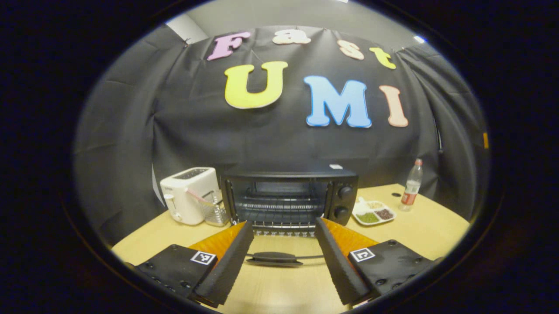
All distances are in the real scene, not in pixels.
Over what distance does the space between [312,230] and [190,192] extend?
0.39 metres

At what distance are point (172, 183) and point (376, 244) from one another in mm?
497

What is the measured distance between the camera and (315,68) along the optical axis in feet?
1.99

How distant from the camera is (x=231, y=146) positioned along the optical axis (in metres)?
0.66

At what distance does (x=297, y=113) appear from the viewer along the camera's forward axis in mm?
634

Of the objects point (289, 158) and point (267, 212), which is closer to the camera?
point (267, 212)

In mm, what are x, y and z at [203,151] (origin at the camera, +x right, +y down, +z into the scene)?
(-405, -47, 666)

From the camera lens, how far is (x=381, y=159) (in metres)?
0.63

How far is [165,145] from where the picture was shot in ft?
2.13

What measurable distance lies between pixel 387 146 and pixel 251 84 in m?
0.84

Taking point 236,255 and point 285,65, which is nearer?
point 236,255

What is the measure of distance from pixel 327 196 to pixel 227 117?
1.970 feet

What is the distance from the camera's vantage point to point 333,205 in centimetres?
33.8

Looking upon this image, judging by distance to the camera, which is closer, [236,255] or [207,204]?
[236,255]

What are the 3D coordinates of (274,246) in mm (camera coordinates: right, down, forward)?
(-13, 268, 312)

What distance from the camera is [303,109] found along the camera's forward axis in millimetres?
631

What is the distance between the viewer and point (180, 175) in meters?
0.42
